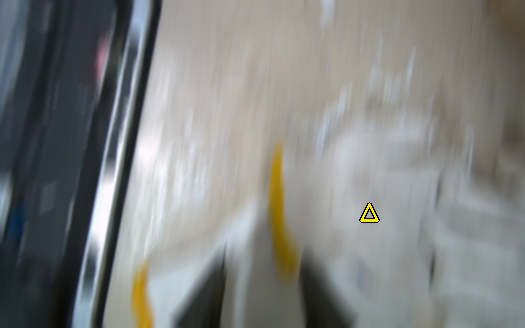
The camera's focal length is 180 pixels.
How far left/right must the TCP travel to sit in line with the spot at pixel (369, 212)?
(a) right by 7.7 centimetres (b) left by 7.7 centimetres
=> (a)
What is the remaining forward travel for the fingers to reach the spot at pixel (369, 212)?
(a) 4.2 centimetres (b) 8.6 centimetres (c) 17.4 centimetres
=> (a)
